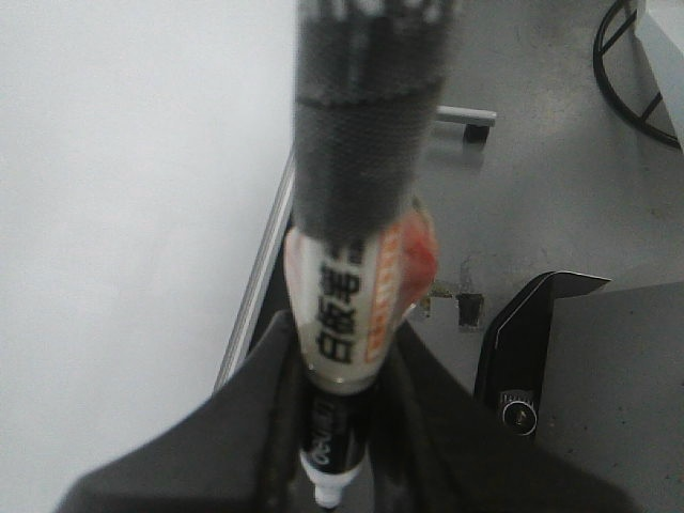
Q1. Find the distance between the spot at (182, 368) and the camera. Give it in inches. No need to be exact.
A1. Looks like 14 in.

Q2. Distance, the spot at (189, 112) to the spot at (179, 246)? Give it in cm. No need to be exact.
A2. About 9 cm, straight-line.

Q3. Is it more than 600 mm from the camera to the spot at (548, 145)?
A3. Yes

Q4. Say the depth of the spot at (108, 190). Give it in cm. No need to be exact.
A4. It's roughly 33 cm from the lens.

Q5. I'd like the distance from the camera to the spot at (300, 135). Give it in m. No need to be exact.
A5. It's about 0.07 m away.

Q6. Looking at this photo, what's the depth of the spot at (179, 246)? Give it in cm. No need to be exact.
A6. About 36 cm.

